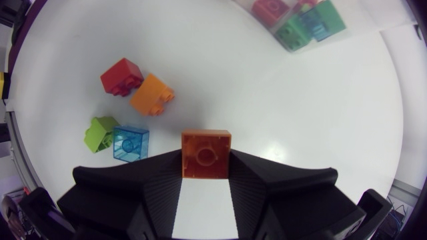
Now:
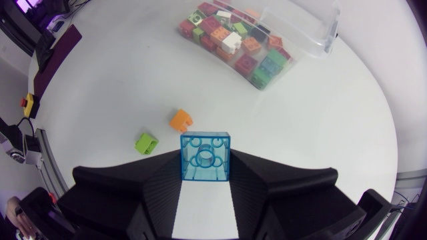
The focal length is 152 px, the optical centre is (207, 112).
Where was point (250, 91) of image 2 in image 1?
[274, 51]
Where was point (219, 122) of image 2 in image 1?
[221, 97]
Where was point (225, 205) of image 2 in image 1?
[221, 219]
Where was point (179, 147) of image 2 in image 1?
[151, 138]
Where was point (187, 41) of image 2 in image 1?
out of view
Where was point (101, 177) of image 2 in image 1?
on the gripper
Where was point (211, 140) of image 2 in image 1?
moved
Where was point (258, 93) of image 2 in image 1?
[285, 55]
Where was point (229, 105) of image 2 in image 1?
[239, 69]
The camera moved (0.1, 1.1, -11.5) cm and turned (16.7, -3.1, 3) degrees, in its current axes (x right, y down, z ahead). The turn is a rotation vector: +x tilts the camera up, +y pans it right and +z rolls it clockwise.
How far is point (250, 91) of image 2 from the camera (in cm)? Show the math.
In image 1: (274, 51)
Lens distortion: too large to triangulate
Depth by eye ≈ 27.4 cm
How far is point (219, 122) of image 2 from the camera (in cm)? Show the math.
In image 1: (221, 97)
Lens distortion: small
Without the rotation = (221, 97) rotated by (-16.7, 3.1, -3) degrees = (230, 141)
Parallax in y = 141 − 122 = 19 px
Pixels from centre = 141 − 112 = 29 px
Depth = (focal length × move down − pixels from centre × move ahead) / parallax = (152 × 1.1 − 29 × (-11.5)) / 19 = (167.2 − (-333.5)) / 19 = 500.7 / 19 = 26.4 cm
